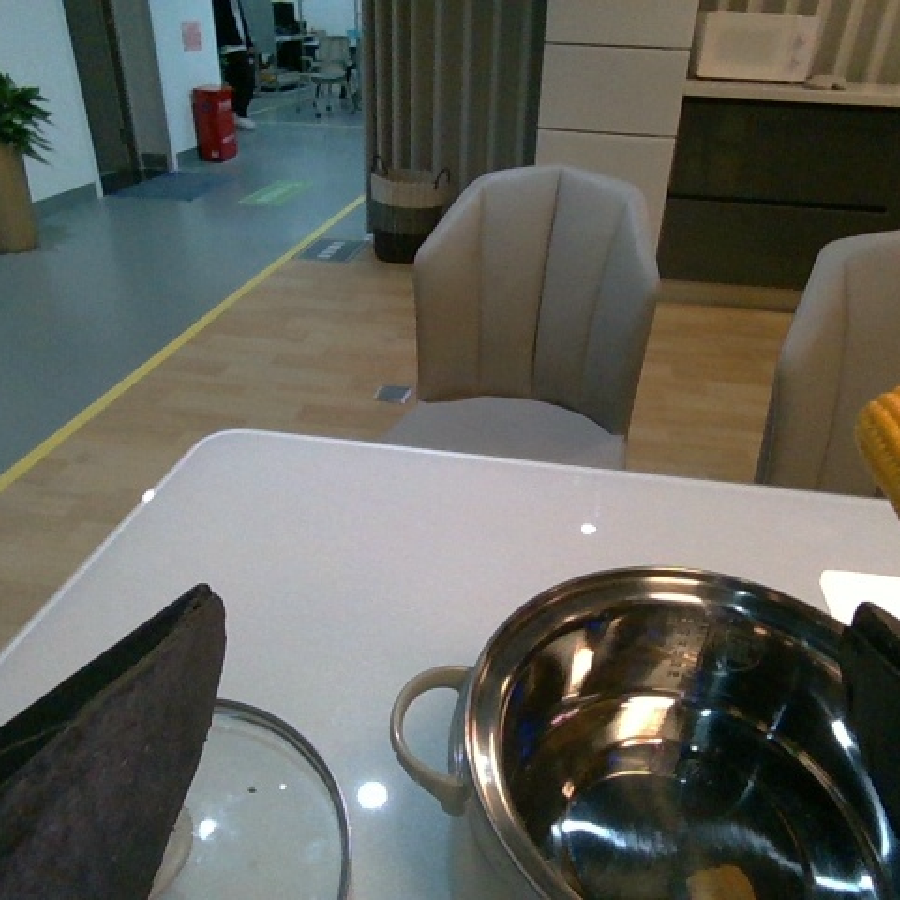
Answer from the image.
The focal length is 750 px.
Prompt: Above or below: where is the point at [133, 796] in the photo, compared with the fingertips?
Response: below

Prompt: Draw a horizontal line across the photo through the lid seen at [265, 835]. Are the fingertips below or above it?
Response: above

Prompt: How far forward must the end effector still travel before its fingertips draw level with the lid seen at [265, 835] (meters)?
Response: 0.195

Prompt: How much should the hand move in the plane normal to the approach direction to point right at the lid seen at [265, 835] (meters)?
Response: 0.125 left; 0.345 down

